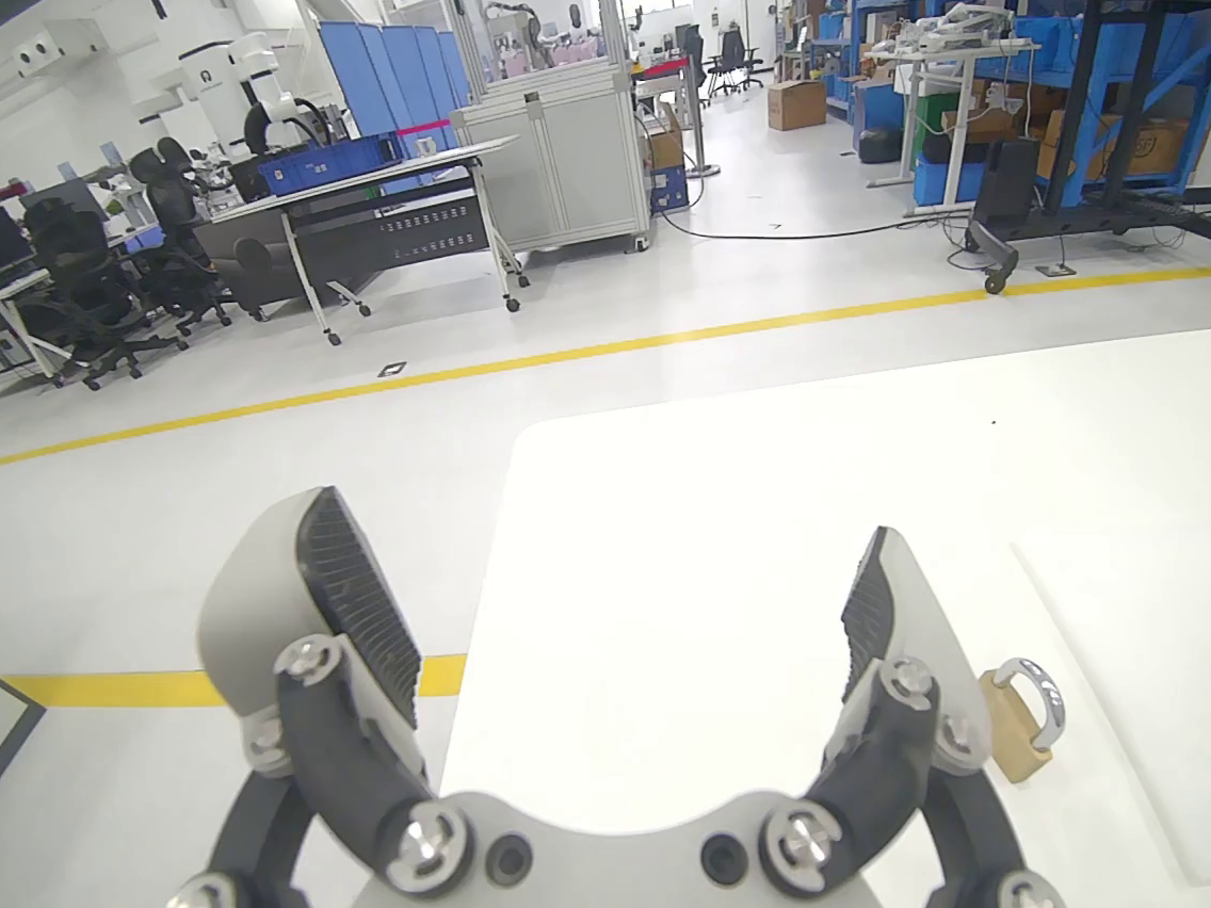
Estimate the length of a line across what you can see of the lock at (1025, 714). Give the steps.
Real span: about 5.1 cm
Edge pixels: (1014, 658), (1036, 770)
Span in the image = sqrt((1036 - 1014)^2 + (770 - 658)^2) = 114 px
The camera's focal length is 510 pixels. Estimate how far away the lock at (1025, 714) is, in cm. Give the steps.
Depth = focal length * real span / span in the image = 510 * 5.1 / 114 = 22.8 cm
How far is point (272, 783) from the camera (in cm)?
7.5
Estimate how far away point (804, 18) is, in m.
4.739
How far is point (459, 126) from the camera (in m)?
2.566
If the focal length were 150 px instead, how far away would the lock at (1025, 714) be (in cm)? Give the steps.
Depth = focal length * real span / span in the image = 150 * 5.1 / 114 = 6.7 cm
